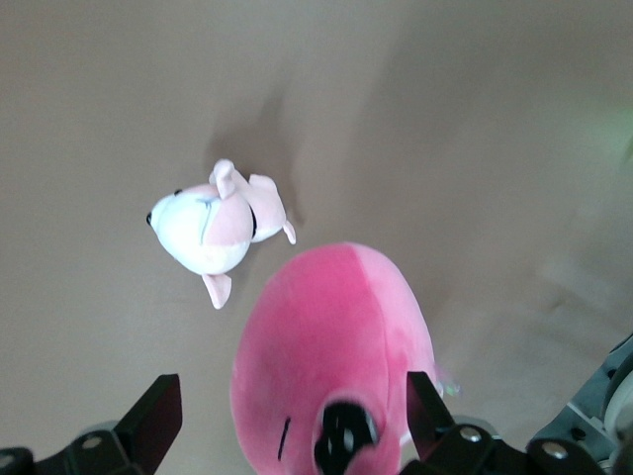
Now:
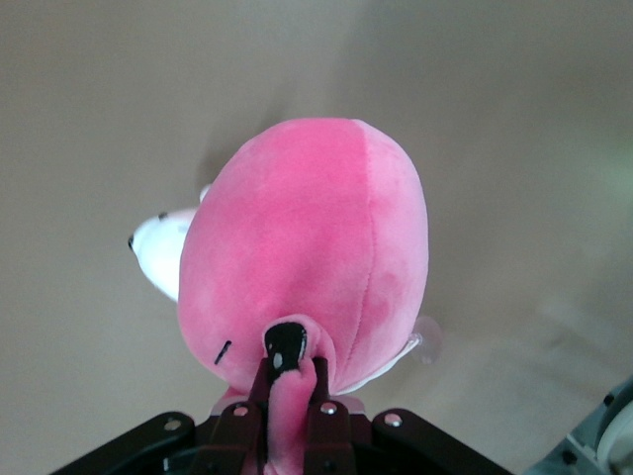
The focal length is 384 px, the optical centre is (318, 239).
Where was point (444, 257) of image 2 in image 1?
[445, 225]
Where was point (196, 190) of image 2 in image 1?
[205, 172]
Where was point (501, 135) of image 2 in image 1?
[493, 103]
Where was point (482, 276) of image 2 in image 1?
[482, 242]
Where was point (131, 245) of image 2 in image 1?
[149, 221]
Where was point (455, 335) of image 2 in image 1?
[460, 302]
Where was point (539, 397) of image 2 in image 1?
[544, 359]
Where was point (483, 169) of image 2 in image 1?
[477, 137]
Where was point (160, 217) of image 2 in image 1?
[176, 193]
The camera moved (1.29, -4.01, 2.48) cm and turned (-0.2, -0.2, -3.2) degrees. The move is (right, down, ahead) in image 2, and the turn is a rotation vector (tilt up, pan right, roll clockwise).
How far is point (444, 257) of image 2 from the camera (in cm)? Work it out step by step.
In image 1: (445, 225)
Lens distortion: small
With the camera's turn undone = (445, 225) rotated by (0.2, 0.2, 3.2) degrees = (447, 231)
Disparity in y = 231 - 257 = -26 px
Pixels from centre = 231 - 239 = -8 px
Depth = (focal length * move down - pixels from centre * move ahead) / disparity = (384 * (-4.01) - (-8) * 2.48) / (-26) = (-1539.84 - (-19.84)) / (-26) = -1520 / (-26) = 58.5 cm
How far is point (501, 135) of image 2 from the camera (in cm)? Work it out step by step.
In image 1: (493, 103)
Lens distortion: small
With the camera's turn undone = (493, 103) rotated by (0.2, 0.2, 3.2) degrees = (502, 111)
Disparity in y = 111 - 135 = -24 px
Pixels from centre = 111 - 239 = -128 px
Depth = (focal length * move down - pixels from centre * move ahead) / disparity = (384 * (-4.01) - (-128) * 2.48) / (-24) = (-1539.84 - (-317.44)) / (-24) = -1222.4 / (-24) = 50.9 cm
